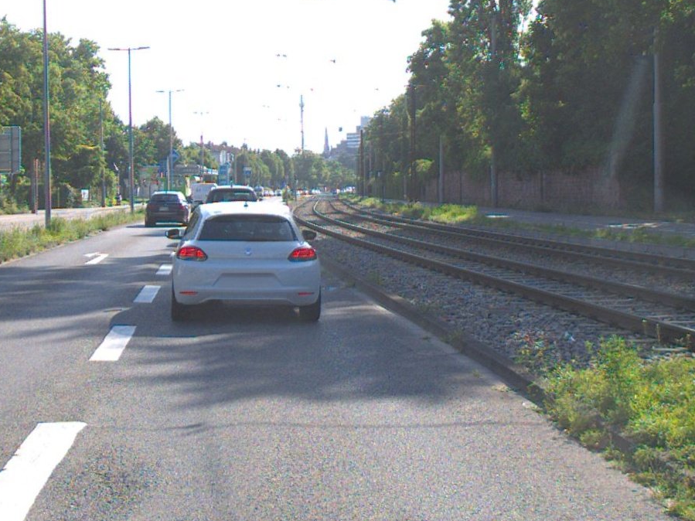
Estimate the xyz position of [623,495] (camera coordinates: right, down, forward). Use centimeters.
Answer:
(141, 115, 659)

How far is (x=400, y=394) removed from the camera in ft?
32.1

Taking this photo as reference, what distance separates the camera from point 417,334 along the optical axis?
13.8 meters

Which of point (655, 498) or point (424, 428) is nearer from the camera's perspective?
point (655, 498)

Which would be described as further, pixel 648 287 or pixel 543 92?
pixel 543 92

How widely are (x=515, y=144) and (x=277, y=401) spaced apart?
55788 mm

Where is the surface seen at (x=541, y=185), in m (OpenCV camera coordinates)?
(9.31, -3.45, 60.64)

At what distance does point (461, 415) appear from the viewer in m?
8.76

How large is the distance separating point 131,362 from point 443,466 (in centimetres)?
484

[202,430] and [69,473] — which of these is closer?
[69,473]

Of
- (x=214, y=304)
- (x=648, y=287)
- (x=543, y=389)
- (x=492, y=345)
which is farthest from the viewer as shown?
(x=648, y=287)

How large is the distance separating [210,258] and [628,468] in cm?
745

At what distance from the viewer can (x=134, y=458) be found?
7.34 m

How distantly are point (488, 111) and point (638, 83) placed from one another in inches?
922

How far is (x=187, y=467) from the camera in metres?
7.11

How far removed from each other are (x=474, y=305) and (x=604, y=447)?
26.8ft

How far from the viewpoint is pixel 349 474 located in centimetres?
695

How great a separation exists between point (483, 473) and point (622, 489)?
78 cm

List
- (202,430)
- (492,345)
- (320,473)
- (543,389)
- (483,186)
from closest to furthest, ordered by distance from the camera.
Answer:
1. (320,473)
2. (202,430)
3. (543,389)
4. (492,345)
5. (483,186)

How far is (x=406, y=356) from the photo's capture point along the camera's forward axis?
11865 mm

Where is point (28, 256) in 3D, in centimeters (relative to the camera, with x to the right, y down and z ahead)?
(-760, -9, 2938)

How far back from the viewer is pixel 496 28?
240ft

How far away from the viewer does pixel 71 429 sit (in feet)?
26.4
